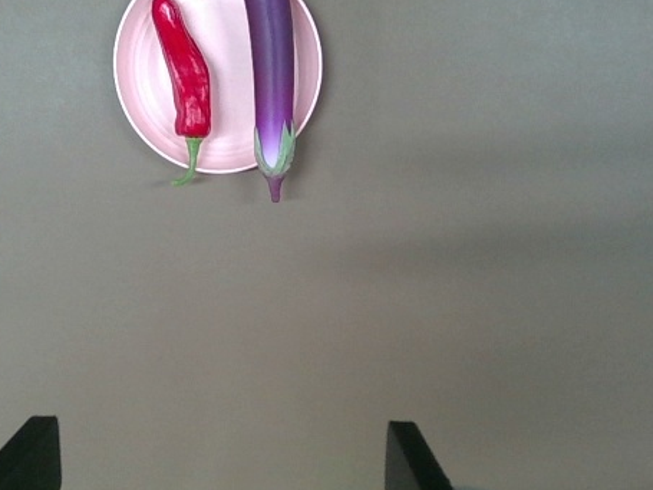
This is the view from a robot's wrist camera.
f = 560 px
lateral correction for the long purple eggplant at <266, 22>:
right
the red chili at <182, 71> camera depth (cm):
50.9
lateral gap from the fingertips to the pale pink plate at <139, 86> (cm; count left as positive):
10.6
jaw alignment to the red chili at <182, 71> (cm; positive means left and up):
6.0, 18.9
camera-to-pale pink plate at <139, 86> distance (cm):
54.0
